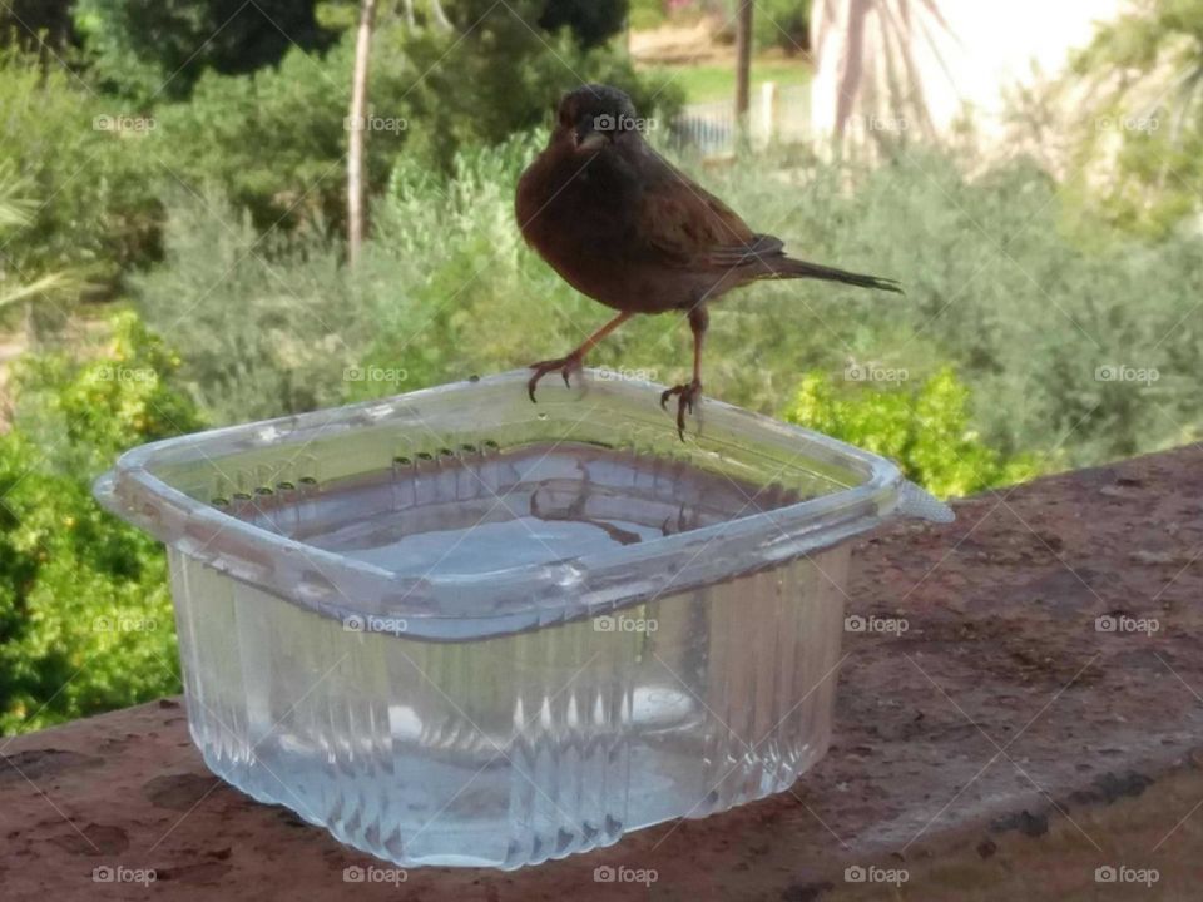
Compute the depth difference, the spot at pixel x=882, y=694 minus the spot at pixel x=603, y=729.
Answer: approx. 77 mm
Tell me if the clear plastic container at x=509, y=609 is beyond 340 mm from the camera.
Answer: yes
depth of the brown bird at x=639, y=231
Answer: approx. 616 mm
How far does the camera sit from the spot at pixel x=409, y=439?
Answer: approx. 550 mm
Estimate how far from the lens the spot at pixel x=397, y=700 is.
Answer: approx. 472 mm
